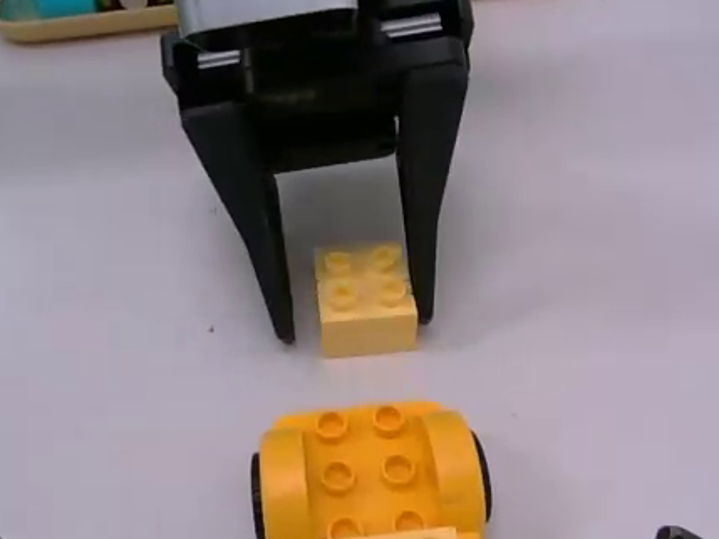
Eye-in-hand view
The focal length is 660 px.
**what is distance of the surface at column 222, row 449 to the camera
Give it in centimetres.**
20.0cm

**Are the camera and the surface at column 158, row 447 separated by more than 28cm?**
No

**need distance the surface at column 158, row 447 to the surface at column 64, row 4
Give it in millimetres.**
309mm

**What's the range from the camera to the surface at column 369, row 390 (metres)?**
0.216m

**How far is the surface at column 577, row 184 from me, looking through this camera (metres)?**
0.296m

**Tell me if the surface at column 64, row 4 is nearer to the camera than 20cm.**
No

